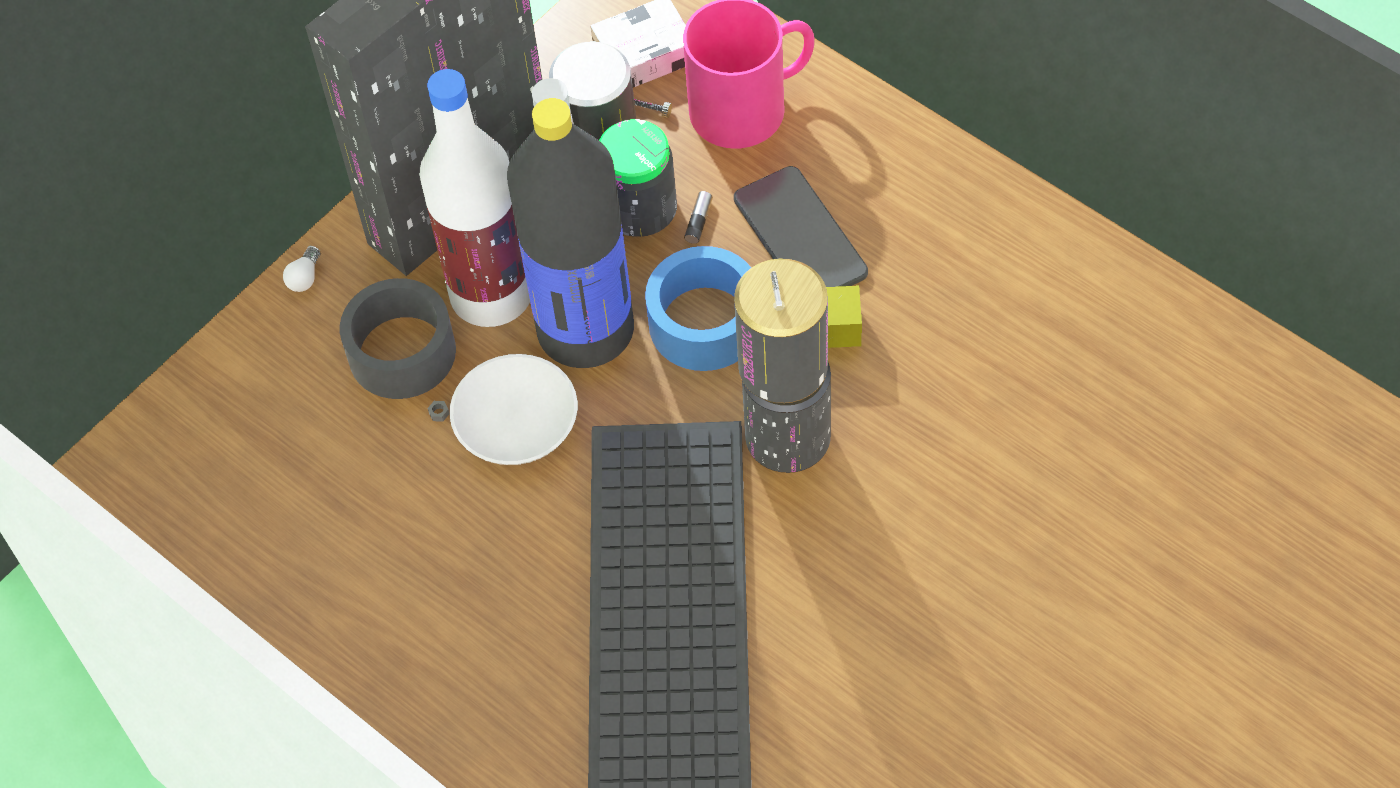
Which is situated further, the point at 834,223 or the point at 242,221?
the point at 242,221

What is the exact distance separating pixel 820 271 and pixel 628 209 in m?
0.181

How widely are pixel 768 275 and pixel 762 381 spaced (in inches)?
3.67

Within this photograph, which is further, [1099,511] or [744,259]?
[744,259]

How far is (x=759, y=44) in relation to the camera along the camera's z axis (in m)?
2.270

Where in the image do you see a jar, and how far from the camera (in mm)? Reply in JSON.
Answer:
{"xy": [642, 176], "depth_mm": 2148}

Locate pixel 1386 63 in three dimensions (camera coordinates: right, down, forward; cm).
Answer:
(59.6, -28.7, 211.4)

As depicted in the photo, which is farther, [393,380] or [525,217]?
[393,380]

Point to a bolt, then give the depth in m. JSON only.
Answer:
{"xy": [663, 109], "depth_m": 2.287}

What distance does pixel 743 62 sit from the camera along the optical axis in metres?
2.303

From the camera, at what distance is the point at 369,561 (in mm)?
2067

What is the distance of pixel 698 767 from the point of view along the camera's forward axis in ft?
6.360

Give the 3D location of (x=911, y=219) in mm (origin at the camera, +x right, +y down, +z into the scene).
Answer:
(193, -160, 2224)

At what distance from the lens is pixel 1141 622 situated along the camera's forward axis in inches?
78.93

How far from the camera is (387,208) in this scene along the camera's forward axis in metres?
2.127

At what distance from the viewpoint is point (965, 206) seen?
7.312ft

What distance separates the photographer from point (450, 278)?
7.016 ft

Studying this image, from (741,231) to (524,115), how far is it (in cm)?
22.4

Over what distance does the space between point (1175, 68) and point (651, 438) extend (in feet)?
2.107
